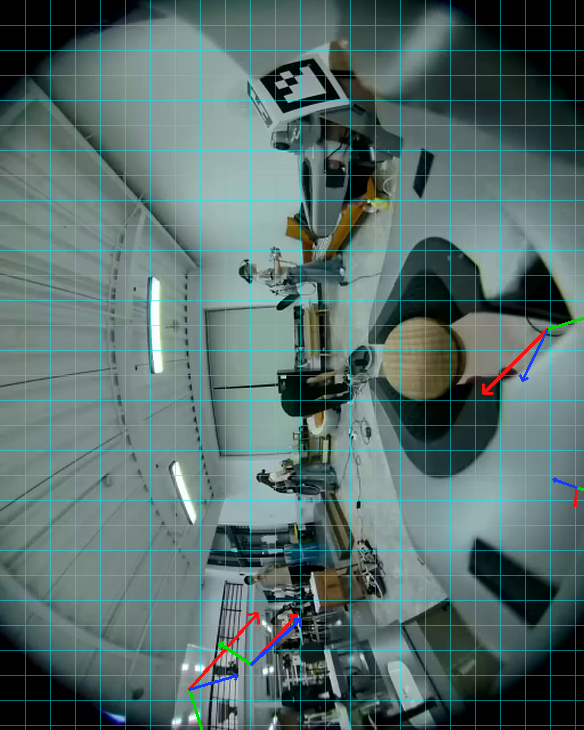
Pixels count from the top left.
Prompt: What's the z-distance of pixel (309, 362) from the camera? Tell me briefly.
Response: It's 12.8 ft away.

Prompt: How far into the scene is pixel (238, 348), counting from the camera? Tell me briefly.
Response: Looks like 12.9 ft.

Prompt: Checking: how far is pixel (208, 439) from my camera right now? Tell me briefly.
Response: Roughly 12.3 ft.

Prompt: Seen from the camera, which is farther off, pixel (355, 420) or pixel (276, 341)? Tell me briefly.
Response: Pixel (276, 341) is deeper.

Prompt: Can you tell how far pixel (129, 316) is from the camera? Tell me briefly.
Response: Approximately 5.3 ft.

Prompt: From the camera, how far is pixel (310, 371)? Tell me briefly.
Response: Looks like 10.8 ft.

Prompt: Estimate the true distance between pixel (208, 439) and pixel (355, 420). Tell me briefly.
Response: It's about 11.1 ft.

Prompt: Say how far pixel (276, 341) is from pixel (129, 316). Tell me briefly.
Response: Roughly 9.5 ft in a straight line.

